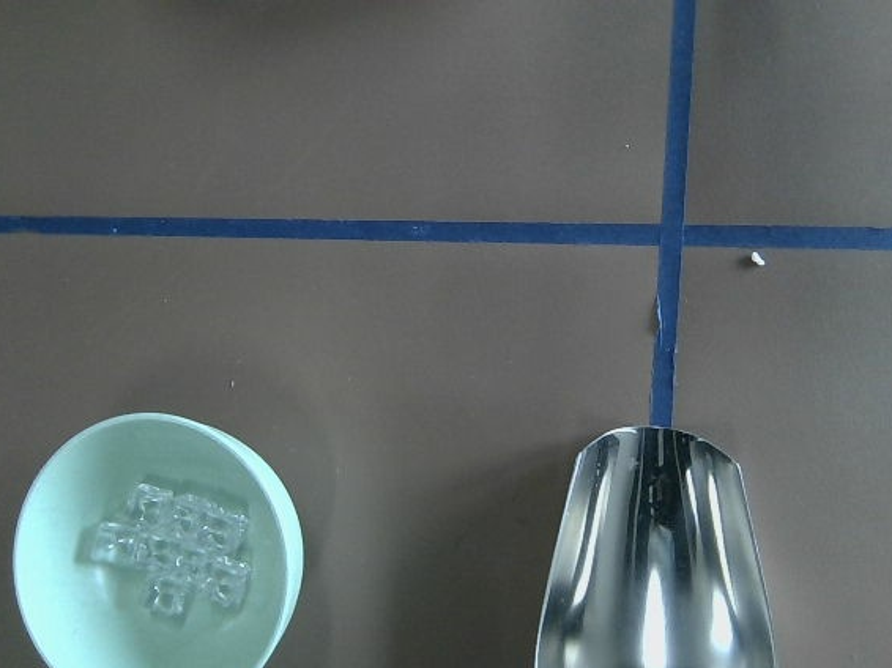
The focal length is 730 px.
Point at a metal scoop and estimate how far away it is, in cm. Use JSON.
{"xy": [657, 613], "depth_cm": 30.9}
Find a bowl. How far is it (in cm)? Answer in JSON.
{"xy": [78, 630], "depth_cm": 35.0}
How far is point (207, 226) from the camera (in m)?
0.378
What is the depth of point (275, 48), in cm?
37.2
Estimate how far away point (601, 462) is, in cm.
32.7
